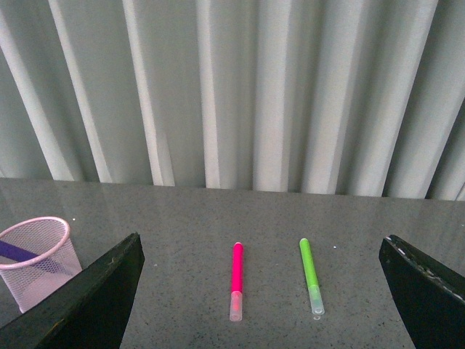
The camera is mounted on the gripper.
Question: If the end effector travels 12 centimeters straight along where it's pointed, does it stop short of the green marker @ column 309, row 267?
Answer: yes

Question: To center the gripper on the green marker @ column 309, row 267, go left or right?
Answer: Right, judging by the image.

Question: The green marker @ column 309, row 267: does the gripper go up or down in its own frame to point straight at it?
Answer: Move down.

